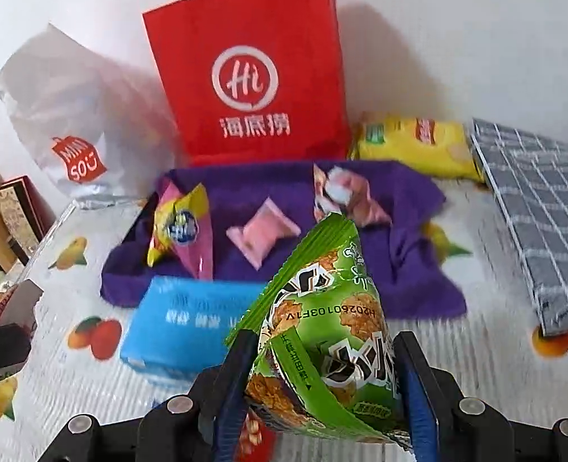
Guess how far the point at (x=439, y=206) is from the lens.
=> 0.373 m
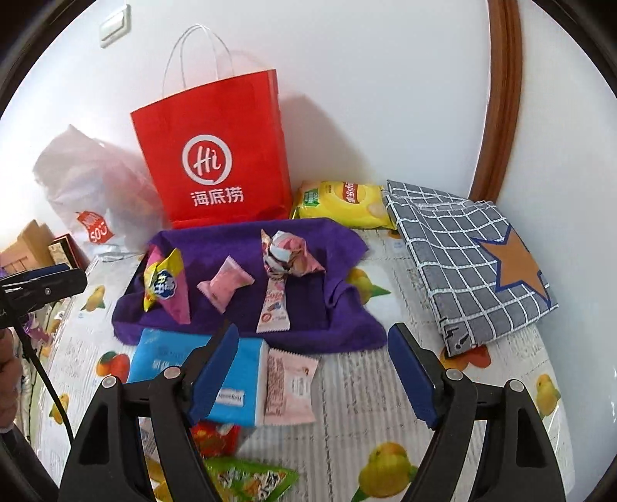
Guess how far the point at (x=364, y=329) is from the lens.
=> 0.256 m
